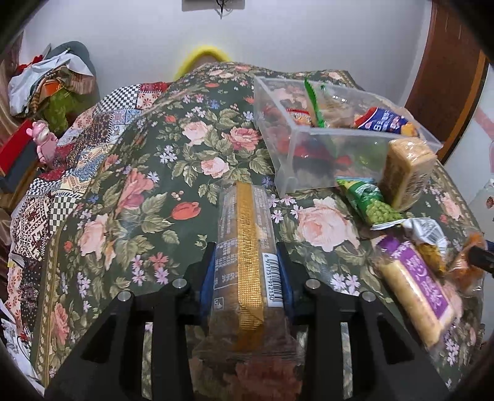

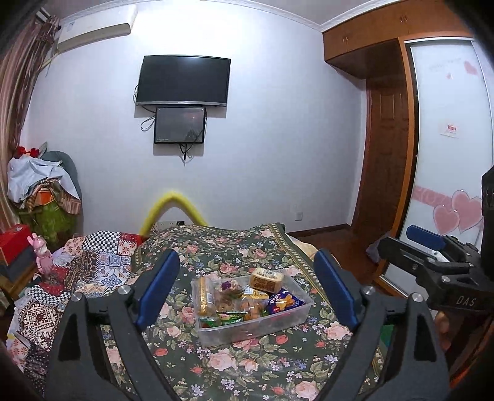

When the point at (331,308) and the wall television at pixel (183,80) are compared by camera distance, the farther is the wall television at pixel (183,80).
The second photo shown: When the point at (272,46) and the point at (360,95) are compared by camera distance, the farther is the point at (360,95).
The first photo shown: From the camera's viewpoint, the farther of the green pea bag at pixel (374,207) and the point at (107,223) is the point at (107,223).
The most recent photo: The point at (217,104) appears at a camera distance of 133 centimeters.
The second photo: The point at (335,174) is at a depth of 200 centimeters.
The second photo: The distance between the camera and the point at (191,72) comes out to 118 centimeters.
